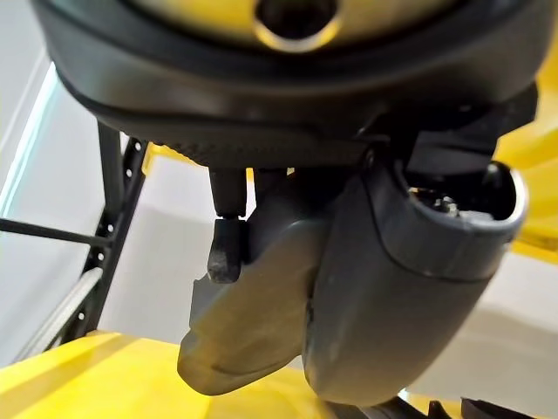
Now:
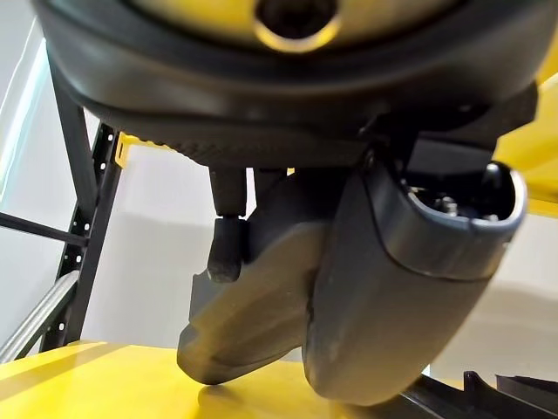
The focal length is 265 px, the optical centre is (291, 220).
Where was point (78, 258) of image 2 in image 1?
[101, 256]
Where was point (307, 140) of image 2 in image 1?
on the gripper
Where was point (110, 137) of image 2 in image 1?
[137, 146]
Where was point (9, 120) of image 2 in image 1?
[31, 105]
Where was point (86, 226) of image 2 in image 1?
[110, 228]
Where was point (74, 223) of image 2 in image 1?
[100, 225]
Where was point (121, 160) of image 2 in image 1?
[147, 169]
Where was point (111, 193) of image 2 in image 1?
[135, 198]
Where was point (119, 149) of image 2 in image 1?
[146, 159]
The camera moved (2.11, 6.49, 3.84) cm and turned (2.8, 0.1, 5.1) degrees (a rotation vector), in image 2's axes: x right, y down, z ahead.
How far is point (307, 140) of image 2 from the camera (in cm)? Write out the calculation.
Match in image 1: it moves with the camera, so can't triangulate
Depth by eye: about 6.3 cm
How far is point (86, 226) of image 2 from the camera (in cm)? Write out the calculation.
Match in image 1: (110, 228)
Lens distortion: small
Without the rotation = (110, 228) rotated by (-2.8, -0.1, -5.1) degrees = (111, 257)
Parallax in y = 257 - 226 = 31 px
Pixels from centre = 257 - 220 = 37 px
Depth = (focal length * move down - pixels from centre * move ahead) / parallax = (265 * 6.49 - 37 * 3.84) / 31 = (1719.85 - 142.08) / 31 = 1577.77 / 31 = 50.9 cm
